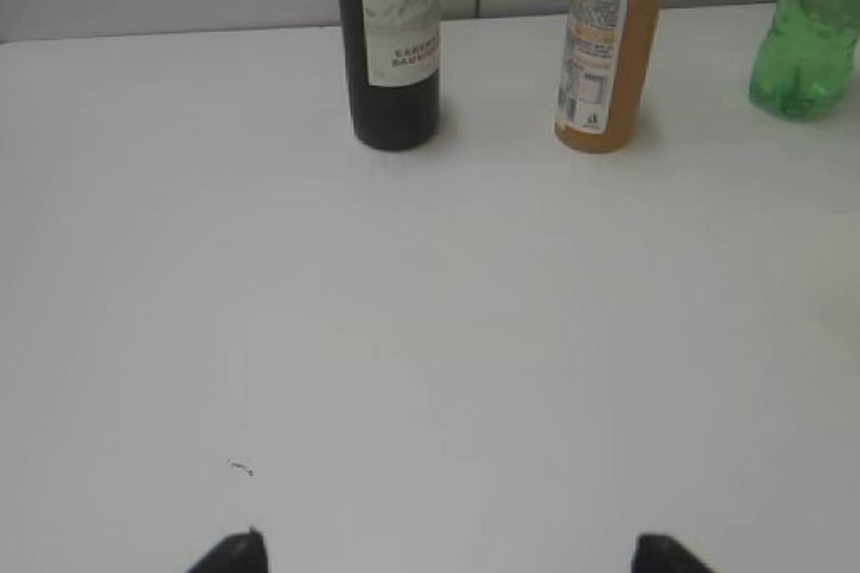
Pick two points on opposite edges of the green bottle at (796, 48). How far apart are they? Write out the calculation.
Real span ~ 5.9 cm
Edges: (765, 38), (854, 67)
Span in pixels = sqrt((854 - 765)**2 + (67 - 38)**2) = 94 px
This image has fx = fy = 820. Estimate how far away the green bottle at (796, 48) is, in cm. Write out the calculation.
Depth = focal length * real span / span in pixels = 820 * 5.9 / 94 = 51.5 cm
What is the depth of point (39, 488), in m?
0.38
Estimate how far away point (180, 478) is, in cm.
38.6
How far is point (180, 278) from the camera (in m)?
0.47
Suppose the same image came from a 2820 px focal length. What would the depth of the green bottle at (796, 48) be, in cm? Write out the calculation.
Depth = focal length * real span / span in pixels = 2820 * 5.9 / 94 = 177.0 cm
